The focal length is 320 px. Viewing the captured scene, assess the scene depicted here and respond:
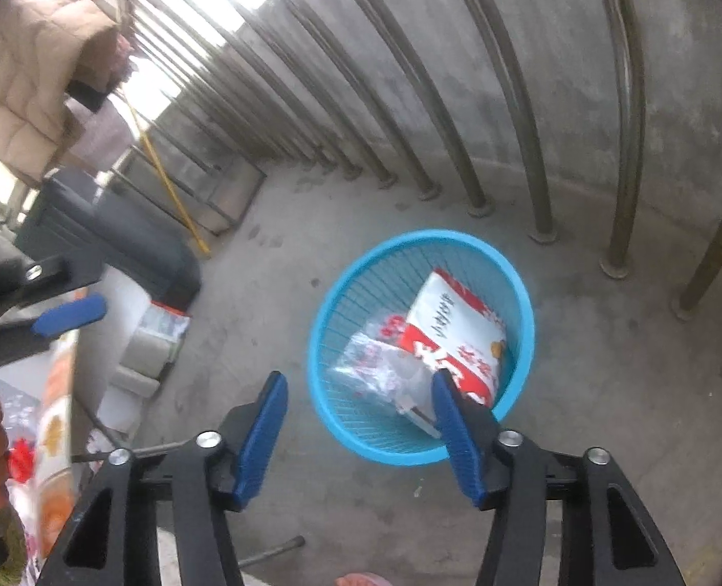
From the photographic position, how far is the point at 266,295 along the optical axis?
845mm

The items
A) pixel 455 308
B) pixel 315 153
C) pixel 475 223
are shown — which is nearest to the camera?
pixel 455 308

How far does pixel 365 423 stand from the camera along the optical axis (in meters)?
0.322

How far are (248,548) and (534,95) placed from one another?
1025 millimetres

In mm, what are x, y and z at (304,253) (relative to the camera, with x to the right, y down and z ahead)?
(-154, -107, 843)

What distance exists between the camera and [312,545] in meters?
0.431

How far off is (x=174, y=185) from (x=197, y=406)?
119.0 cm

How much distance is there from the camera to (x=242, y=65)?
2.198 feet

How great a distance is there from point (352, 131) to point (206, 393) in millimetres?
798

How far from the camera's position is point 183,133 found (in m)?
1.285

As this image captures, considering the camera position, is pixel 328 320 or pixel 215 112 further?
pixel 215 112

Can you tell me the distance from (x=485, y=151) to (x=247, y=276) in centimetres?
76.8

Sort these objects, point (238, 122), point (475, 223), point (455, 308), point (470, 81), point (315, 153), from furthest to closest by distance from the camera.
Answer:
1. point (238, 122)
2. point (315, 153)
3. point (475, 223)
4. point (470, 81)
5. point (455, 308)

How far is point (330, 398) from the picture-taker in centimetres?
32.8

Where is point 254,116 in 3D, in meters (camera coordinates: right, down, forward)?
(-0.405, -0.678, 1.017)

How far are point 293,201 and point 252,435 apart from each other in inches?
40.49

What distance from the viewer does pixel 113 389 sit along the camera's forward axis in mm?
909

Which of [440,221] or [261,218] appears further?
[261,218]

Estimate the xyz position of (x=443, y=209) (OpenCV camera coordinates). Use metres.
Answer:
(0.178, -0.181, 0.647)

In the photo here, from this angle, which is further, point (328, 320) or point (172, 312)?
point (172, 312)

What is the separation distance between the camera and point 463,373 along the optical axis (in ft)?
0.916

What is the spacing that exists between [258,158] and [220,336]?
93.0cm

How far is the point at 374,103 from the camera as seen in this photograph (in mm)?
497
